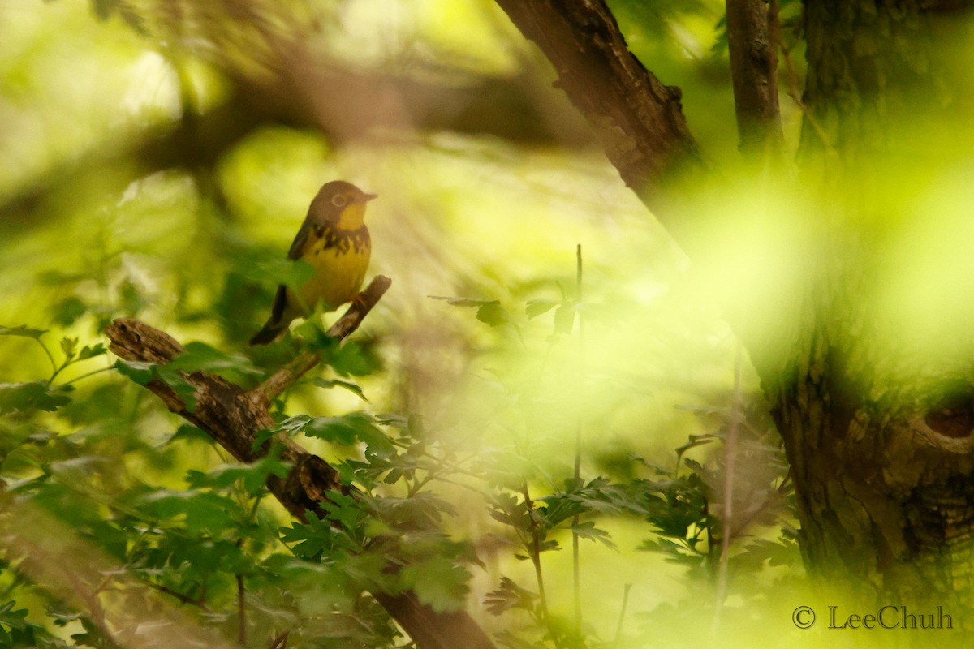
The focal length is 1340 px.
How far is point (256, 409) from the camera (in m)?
0.972
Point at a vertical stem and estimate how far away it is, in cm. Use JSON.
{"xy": [578, 453], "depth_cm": 94.4}
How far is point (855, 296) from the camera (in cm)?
86.1
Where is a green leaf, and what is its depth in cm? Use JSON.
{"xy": [194, 509], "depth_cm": 83.3}
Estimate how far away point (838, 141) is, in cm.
87.8
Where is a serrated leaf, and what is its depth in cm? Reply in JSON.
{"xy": [239, 473], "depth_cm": 83.6}
